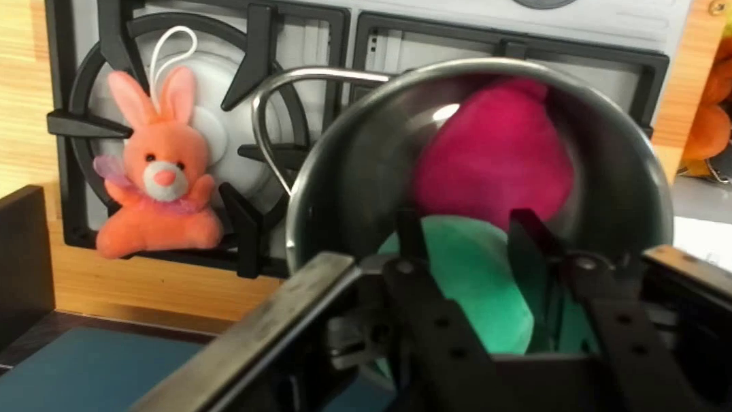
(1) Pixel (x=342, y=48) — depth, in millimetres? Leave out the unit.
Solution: 232
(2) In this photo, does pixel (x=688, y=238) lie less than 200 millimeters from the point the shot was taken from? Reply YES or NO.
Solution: NO
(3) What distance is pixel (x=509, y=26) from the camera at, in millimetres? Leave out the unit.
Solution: 220
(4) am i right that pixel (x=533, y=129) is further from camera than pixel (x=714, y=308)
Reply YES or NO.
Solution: YES
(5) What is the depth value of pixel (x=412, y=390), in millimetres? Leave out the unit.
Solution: 89
